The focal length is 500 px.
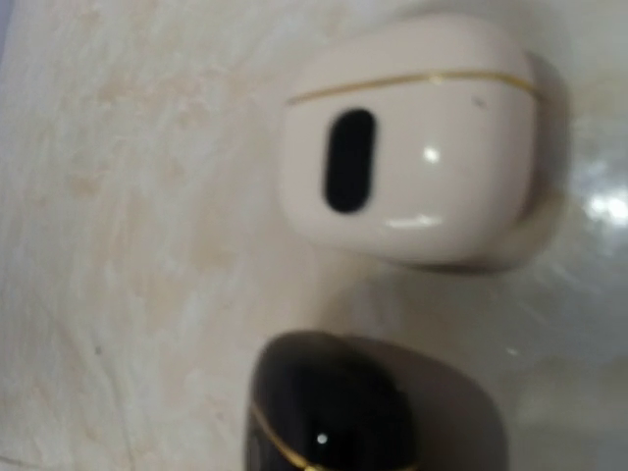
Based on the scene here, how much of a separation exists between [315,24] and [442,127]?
0.07 metres

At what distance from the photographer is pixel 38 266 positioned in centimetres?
32.6

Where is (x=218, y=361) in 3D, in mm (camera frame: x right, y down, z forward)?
(-28, 39, 152)

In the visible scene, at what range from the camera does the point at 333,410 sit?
0.09m

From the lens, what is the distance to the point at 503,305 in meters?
0.09

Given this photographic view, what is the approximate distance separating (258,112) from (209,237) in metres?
0.04

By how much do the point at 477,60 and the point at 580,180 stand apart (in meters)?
0.03

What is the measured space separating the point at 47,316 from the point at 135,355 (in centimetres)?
14.5

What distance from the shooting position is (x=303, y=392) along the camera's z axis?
9.5cm

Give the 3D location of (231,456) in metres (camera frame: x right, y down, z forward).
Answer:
(-0.024, 0.067, 0.144)

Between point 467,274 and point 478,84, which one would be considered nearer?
point 478,84

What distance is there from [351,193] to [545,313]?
0.131 ft

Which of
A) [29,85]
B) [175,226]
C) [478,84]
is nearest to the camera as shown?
[478,84]

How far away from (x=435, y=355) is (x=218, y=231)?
8.5 cm

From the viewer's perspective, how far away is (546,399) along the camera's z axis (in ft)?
0.26

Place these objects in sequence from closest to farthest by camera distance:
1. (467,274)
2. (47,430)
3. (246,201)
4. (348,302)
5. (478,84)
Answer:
(478,84) → (467,274) → (348,302) → (246,201) → (47,430)

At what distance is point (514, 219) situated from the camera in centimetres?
7.7

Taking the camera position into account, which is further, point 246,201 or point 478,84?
point 246,201

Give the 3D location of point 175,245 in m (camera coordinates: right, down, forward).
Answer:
(-0.048, 0.004, 0.177)

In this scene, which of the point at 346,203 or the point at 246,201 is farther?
the point at 246,201

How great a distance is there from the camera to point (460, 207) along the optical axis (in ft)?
0.24

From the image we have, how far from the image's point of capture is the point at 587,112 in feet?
0.26

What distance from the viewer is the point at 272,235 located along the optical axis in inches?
5.42
